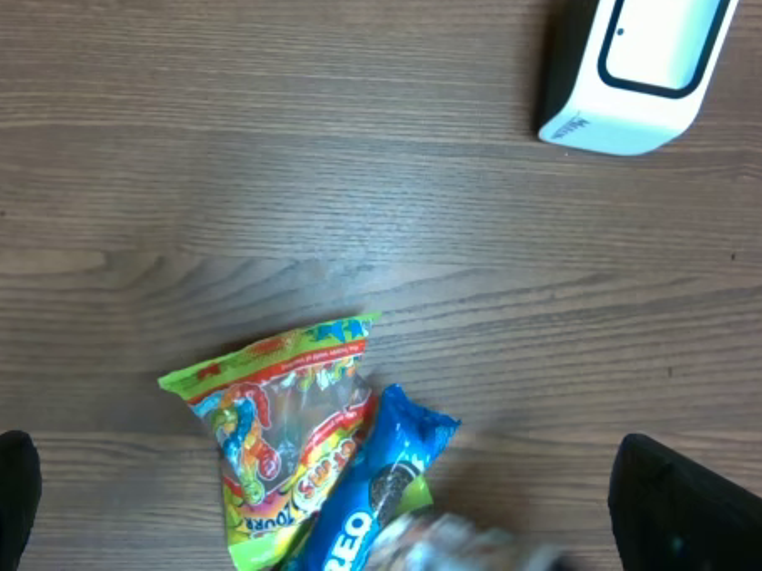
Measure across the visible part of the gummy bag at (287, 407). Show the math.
Actual span ≈ 11.1 cm
Edge pixels: (264, 341), (322, 502)
Apparent span = sqrt((322 - 264)^2 + (502 - 341)^2) = 171 px
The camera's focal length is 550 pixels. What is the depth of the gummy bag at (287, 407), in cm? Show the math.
Distance = focal length * actual span / apparent span = 550 * 11.1 / 171 = 35.7 cm
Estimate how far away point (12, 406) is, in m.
0.365
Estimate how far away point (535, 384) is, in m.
0.405
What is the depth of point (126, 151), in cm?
37.9
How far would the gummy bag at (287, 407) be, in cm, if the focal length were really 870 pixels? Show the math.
Distance = focal length * actual span / apparent span = 870 * 11.1 / 171 = 56.5 cm
